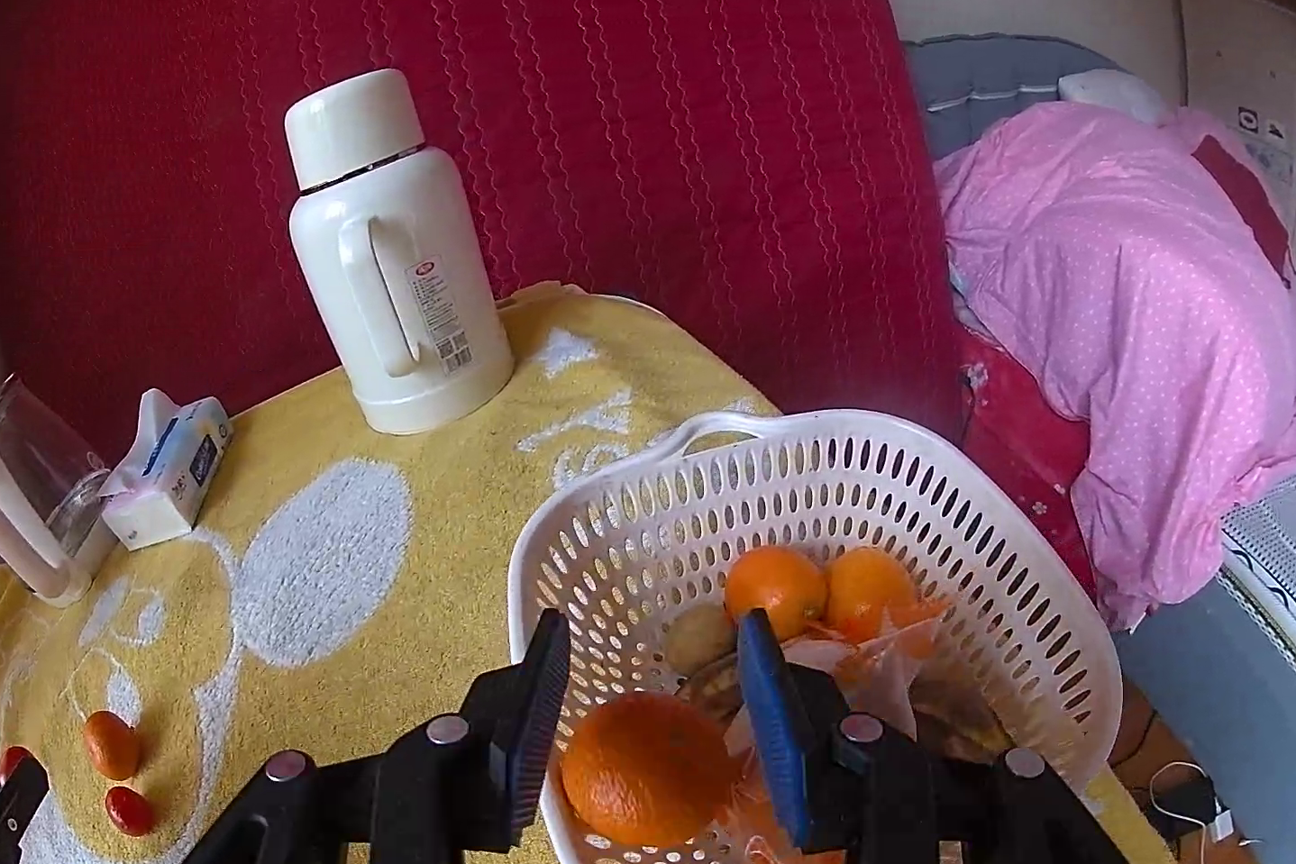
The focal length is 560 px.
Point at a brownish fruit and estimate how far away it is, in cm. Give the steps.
Location: (697, 636)
Edges: (665, 656), (729, 618)
Size in the image = √((729 − 665)² + (656 − 618)²) = 74 px
Physical size ≈ 2.8 cm
Distance from the camera = focal length × physical size ÷ size in the image = 560 × 2.8 ÷ 74 = 21.2 cm
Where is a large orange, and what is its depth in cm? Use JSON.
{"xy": [645, 770], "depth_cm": 10.4}
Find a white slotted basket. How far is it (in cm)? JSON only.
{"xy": [1043, 581], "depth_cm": 14.7}
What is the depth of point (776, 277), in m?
0.815
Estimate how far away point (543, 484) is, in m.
0.304
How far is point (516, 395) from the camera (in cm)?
37.2
